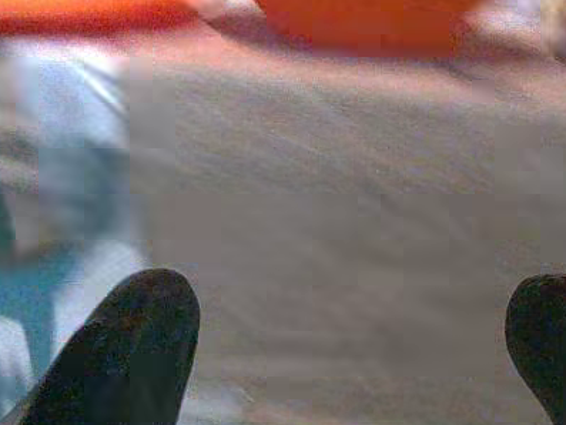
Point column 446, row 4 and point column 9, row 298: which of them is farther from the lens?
Point column 9, row 298.
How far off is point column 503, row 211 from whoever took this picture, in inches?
8.9 inches.
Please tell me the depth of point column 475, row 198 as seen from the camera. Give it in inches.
8.9 inches.
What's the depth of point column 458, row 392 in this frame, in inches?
10.8 inches.
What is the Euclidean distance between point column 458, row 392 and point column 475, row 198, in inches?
4.1 inches.
